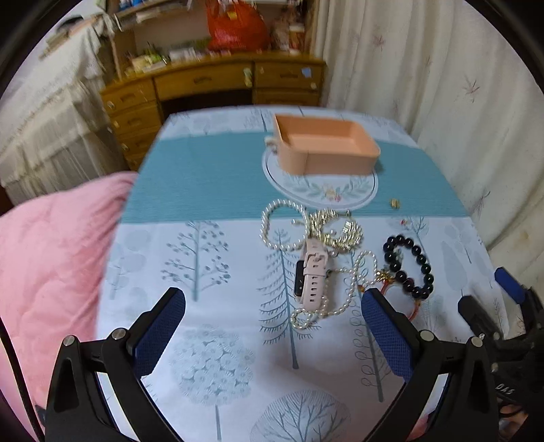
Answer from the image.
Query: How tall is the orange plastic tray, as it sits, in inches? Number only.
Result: 1.9
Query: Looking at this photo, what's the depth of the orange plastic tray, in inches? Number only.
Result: 14.7
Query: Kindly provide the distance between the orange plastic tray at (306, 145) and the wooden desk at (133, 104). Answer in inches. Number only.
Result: 39.9
